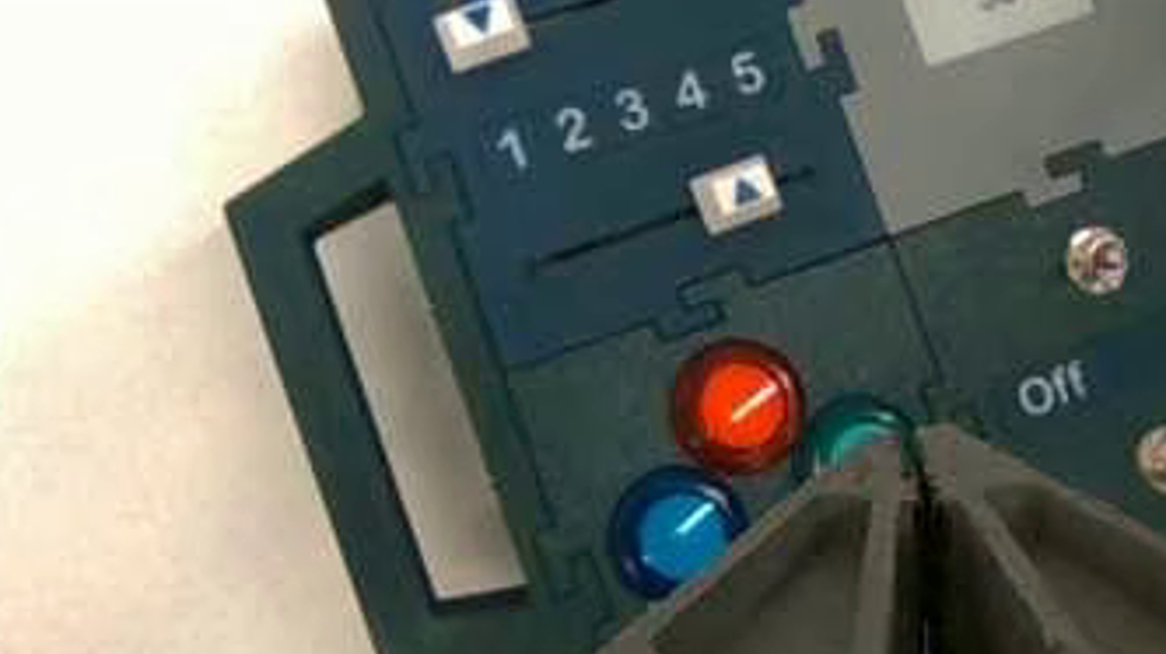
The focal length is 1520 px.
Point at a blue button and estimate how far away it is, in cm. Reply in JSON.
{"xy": [677, 519], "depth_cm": 35.1}
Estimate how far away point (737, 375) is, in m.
0.36
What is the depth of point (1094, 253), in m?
0.39
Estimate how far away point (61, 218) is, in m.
0.42
